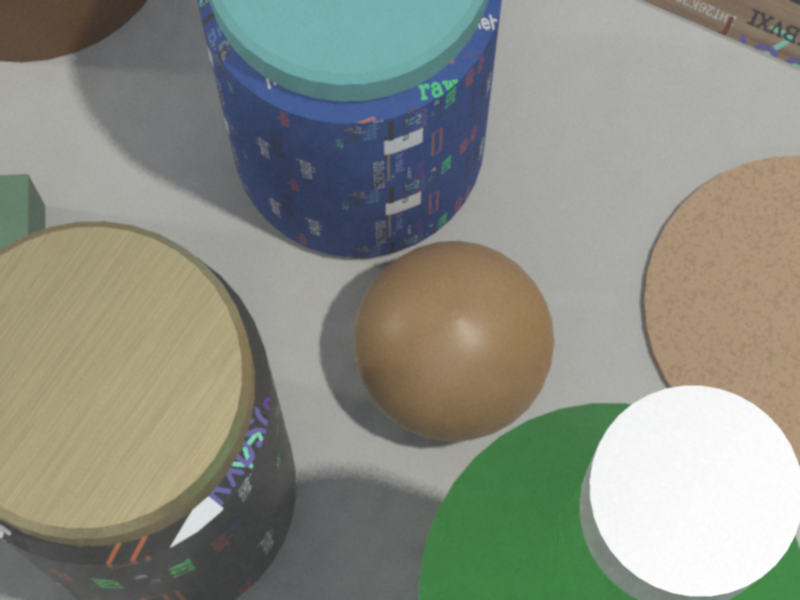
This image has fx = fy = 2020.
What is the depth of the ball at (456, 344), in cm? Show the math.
True span: about 5.6 cm
Edge pixels: (383, 271), (524, 412)
Span in pixels = sqrt((524 - 383)^2 + (412 - 271)^2) = 199 px
Distance from the camera = focal length * true span / span in pixels = 2020 * 5.6 / 199 = 56.8 cm
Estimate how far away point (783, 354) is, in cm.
59.6
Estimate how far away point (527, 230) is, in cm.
61.1
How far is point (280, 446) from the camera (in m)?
0.51
